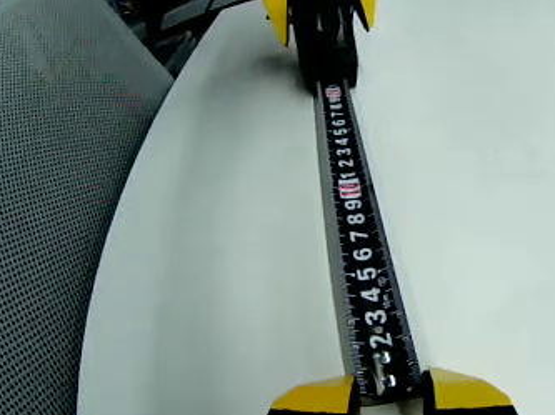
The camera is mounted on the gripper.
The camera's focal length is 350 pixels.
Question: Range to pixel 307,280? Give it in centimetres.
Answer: About 16.1 cm from the camera.

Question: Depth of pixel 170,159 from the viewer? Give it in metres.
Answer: I'd estimate 0.264 m.

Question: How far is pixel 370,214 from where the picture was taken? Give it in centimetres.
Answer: Roughly 16.2 cm from the viewpoint.

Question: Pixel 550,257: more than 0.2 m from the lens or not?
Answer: no

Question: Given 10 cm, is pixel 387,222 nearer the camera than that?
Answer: no

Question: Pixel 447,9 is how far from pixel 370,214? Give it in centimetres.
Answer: Roughly 34.0 cm in a straight line.

